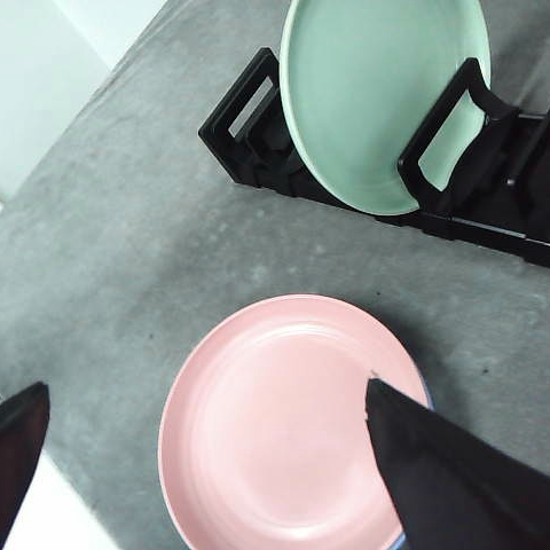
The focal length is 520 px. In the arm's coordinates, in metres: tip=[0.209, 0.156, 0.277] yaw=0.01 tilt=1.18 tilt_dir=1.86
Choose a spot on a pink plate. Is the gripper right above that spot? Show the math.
Pink plate: pixel (268, 466)
Going straight down, the gripper lands: below the picture
Gap right in the picture ≈ -0.104 m
Gap up in the picture ≈ 0.084 m
Picture right, in the arm's axes = (cos(yaw), sin(yaw)) = (cos(0.01), sin(0.01)) = (1.000, 0.010)
Picture up, in the arm's axes = (-sin(yaw), cos(yaw)) = (-0.010, 1.000)
Move = gap right · picture right + gap up · picture up = -0.104 · (1.000, 0.010) + 0.084 · (-0.010, 1.000) = (-0.105, 0.083) m
New position = tip + move = (0.209, 0.156) + (-0.105, 0.083) = (0.104, 0.239) m
Distance to move = √((-0.105)² + 0.083²) = 0.134 m
Lined up (within 0.02 m)? 0.134 ≥ 0.02, so no
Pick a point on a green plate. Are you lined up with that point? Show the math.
Green plate: pixel (367, 65)
Going straight down, the gripper lands: below the picture
Gap right in the picture ≈ 0.058 m
Gap up in the picture ≈ 0.311 m
Picture right, in the arm's axes = (cos(yaw), sin(yaw)) = (cos(0.01), sin(0.01)) = (1.000, 0.010)
Picture up, in the arm's axes = (-sin(yaw), cos(yaw)) = (-0.010, 1.000)
Move = gap right · picture right + gap up · picture up = 0.058 · (1.000, 0.010) + 0.311 · (-0.010, 1.000) = (0.055, 0.312) m
New position = tip + move = (0.209, 0.156) + (0.055, 0.312) = (0.264, 0.468) m
Distance to move = √(0.055² + 0.312²) = 0.317 m
Lined up (within 0.02 m)? 0.317 ≥ 0.02, so no
